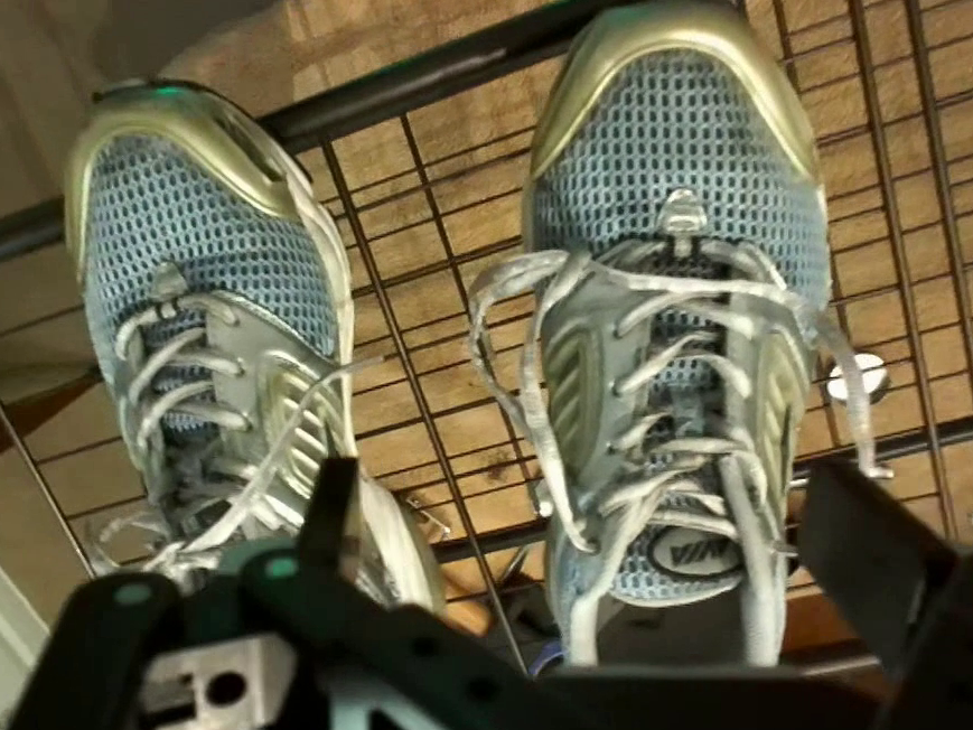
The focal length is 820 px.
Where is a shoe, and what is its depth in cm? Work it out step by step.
Pixel: (205, 241)
Endpoints: (195, 86), (230, 547)
Size in pixels = √((230 - 195)² + (547 - 86)²) = 462 px
Physical size ≈ 15.0 cm
Depth = focal length · physical size / size in pixels = 820 · 15.0 / 462 = 26.6 cm
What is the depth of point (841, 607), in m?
0.144
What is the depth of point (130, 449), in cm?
29.9
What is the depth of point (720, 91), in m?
0.239
